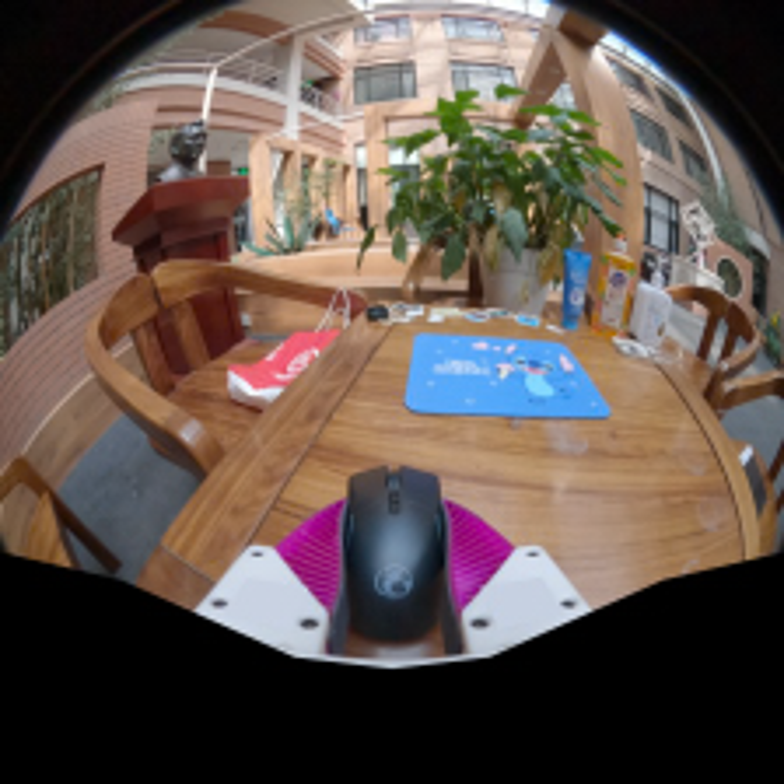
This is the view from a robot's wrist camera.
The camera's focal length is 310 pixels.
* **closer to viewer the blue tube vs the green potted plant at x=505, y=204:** The blue tube.
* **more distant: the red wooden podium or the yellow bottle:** The red wooden podium.
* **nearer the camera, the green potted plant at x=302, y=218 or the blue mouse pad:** The blue mouse pad.
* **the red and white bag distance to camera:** 60.8 centimetres.
